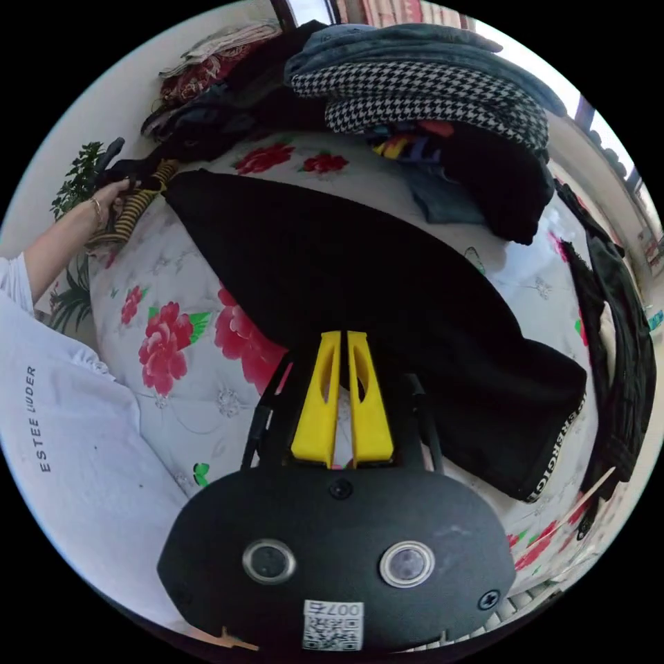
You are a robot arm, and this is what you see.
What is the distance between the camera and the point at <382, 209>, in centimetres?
Estimated at 24.3 centimetres.

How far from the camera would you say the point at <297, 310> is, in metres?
That's 0.215 metres.

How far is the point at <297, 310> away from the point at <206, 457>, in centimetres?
About 22.2 centimetres.

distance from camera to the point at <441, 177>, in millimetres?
That's 200 millimetres.

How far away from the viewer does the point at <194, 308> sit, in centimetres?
24.1 centimetres.

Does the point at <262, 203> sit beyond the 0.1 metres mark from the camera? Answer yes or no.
yes

